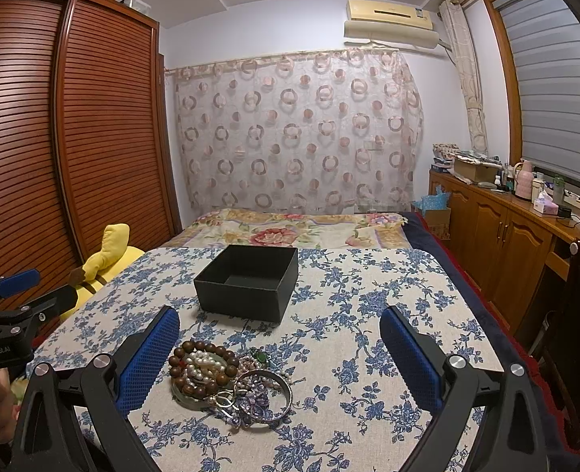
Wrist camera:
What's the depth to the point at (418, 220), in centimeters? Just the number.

140.6

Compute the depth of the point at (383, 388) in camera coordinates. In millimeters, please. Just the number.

214

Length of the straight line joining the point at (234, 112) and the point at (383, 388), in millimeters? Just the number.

2319

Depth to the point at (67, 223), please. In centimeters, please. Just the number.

67.0

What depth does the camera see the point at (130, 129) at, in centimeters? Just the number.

99.4

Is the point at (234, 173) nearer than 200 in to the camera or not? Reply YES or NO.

YES

